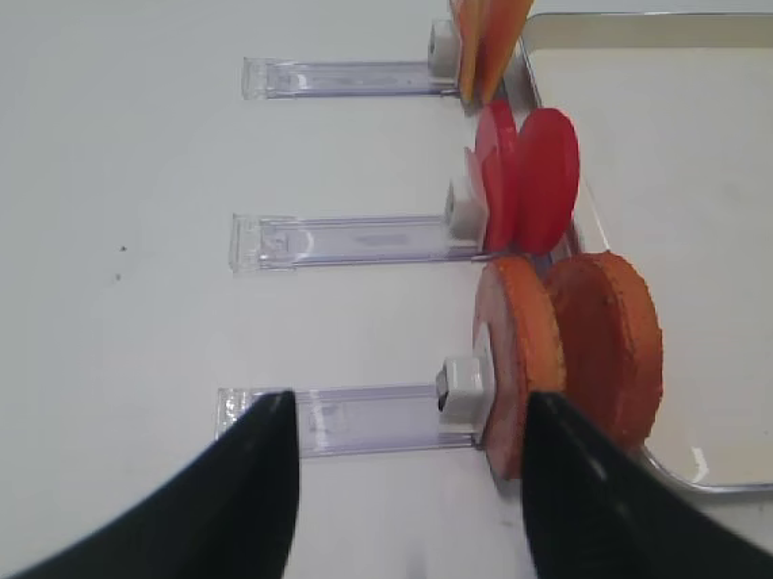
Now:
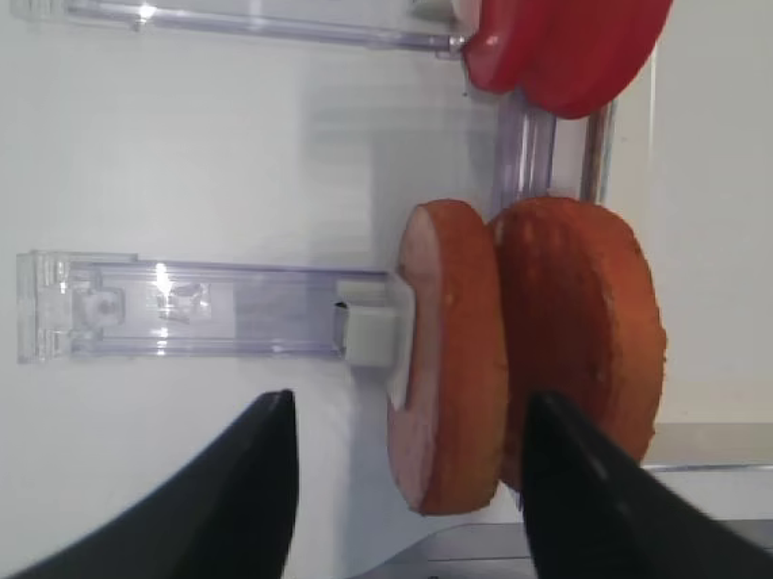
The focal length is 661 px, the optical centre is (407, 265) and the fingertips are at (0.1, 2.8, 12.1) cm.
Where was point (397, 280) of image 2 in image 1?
[476, 336]
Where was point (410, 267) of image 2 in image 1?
[484, 316]
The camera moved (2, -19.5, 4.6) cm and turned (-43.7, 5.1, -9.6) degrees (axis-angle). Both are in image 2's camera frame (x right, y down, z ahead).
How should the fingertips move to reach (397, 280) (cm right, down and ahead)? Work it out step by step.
Match in image 1: (476, 336)
Lens distortion: small
Without the rotation = (476, 336) rotated by (43.7, -5.1, 9.6) degrees = (459, -230)
Shift in y = -230 - 280 = -510 px
Pixels from centre = -230 - 265 = -495 px
Depth = (focal length * move down - pixels from centre * move ahead) / shift = (661 * (-19.5) - (-495) * 4.6) / (-510) = (-12889.5 - (-2277)) / (-510) = -10612.5 / (-510) = 20.8 cm
Right of the camera = (x - centre x) * depth / focal length = (397 - 407) * 20.8 / 661 = -0.3 cm
Down from the camera = (y - centre y) * depth / focal length = (280 - 265) * 20.8 / 661 = 0.5 cm
From the fingertips = (right, down, depth) - fingertips = (-0.3, 0.5, 20.8) - (0.1, 2.8, 12.1) = (-0.4, -2.3, 8.7) cm
Would closing now pinch that exact spot? no
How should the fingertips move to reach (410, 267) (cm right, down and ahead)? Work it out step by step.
Match in image 1: (484, 316)
Lens distortion: small
Without the rotation = (484, 316) rotated by (43.7, -5.1, 9.6) degrees = (475, -259)
Shift in y = -259 - 267 = -526 px
Pixels from centre = -259 - 265 = -524 px
Depth = (focal length * move down - pixels from centre * move ahead) / shift = (661 * (-19.5) - (-524) * 4.6) / (-526) = (-12889.5 - (-2410.4)) / (-526) = -10479.1 / (-526) = 19.9 cm
Right of the camera = (x - centre x) * depth / focal length = (410 - 407) * 19.9 / 661 = 0.1 cm
Down from the camera = (y - centre y) * depth / focal length = (267 - 265) * 19.9 / 661 = 0.1 cm
From the fingertips = (right, down, depth) - fingertips = (0.1, 0.1, 19.9) - (0.1, 2.8, 12.1) = (0.0, -2.7, 7.8) cm
Would closing now pinch that exact spot? no
